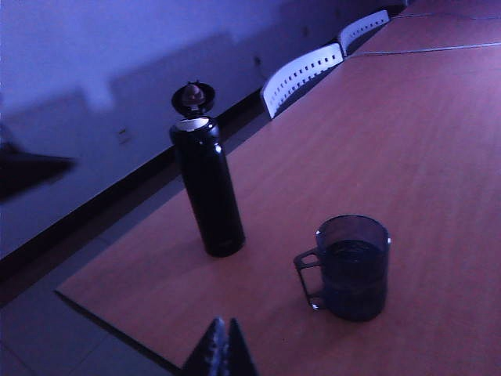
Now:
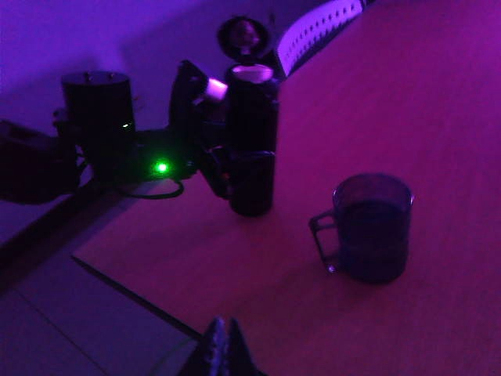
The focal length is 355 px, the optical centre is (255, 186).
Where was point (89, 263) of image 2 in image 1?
[72, 299]
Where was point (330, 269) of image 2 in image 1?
[314, 305]
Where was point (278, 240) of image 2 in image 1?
[263, 277]
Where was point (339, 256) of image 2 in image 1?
[322, 293]
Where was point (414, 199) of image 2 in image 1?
[391, 239]
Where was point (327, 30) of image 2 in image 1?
[310, 77]
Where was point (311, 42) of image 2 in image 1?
[295, 87]
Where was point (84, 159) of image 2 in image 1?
moved
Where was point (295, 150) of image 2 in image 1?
[280, 189]
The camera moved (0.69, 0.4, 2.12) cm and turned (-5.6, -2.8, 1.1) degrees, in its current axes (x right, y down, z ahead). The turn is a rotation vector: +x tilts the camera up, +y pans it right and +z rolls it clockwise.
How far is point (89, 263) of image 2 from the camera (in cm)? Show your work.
In image 1: (72, 299)
Lens distortion: small
Without the rotation = (72, 299) rotated by (5.6, 2.8, -1.1) degrees = (100, 263)
Parallax in x = 100 - 89 = 11 px
Pixels from centre = 100 - 255 = -155 px
Depth = (focal length · move right - pixels from centre · move ahead) / parallax = (355 · 0.69 - (-155) · 2.12) / 11 = (244.95 - (-328.6)) / 11 = 573.55 / 11 = 52.1 cm
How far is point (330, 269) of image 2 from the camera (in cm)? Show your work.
In image 1: (314, 305)
Lens distortion: small
Without the rotation = (314, 305) rotated by (5.6, 2.8, -1.1) degrees = (332, 267)
Parallax in x = 332 - 330 = 2 px, too small to triangulate
Depth ≈ 42.4 cm
